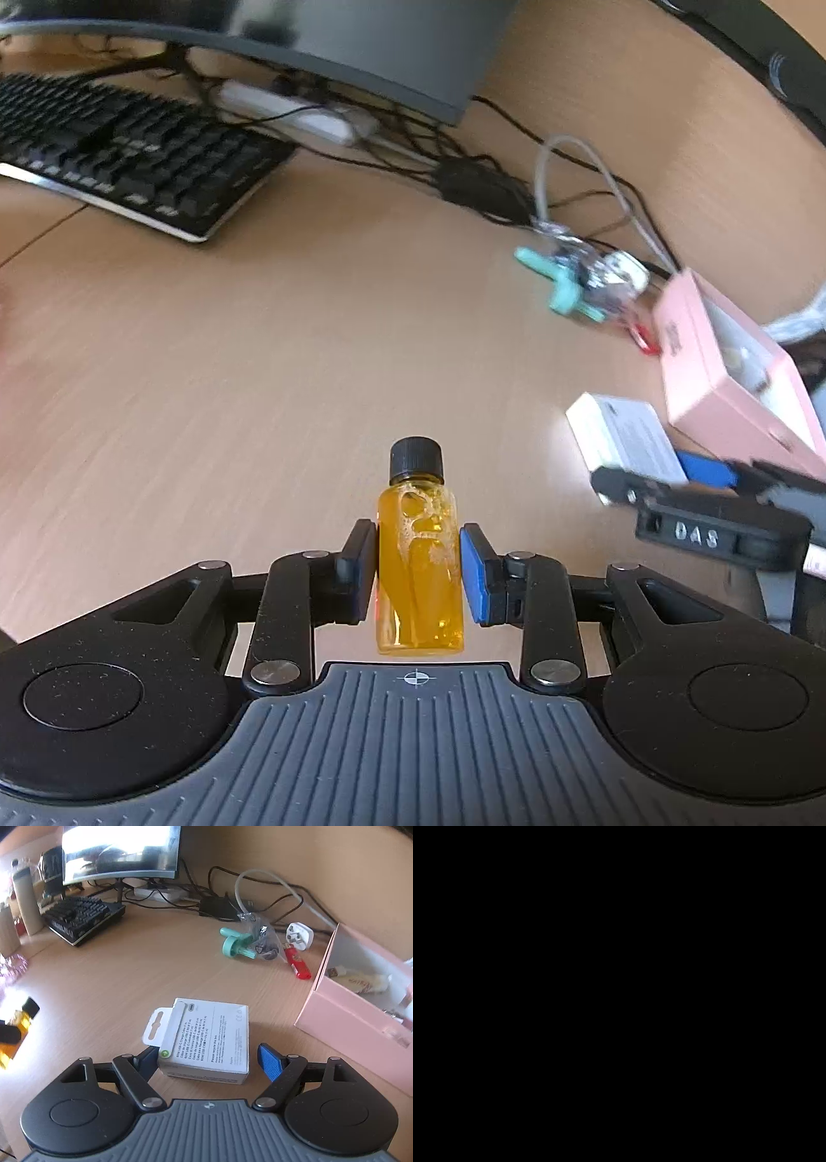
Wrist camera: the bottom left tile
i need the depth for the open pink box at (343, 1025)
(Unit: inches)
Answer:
5.7 in
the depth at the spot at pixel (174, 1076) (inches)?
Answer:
6.0 in
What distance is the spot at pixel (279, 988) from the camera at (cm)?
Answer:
23.1 cm
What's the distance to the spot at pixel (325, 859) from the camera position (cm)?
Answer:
23.3 cm
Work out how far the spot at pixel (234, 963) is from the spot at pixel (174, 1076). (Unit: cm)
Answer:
17.5 cm
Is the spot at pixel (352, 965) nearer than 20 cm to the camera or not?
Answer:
no
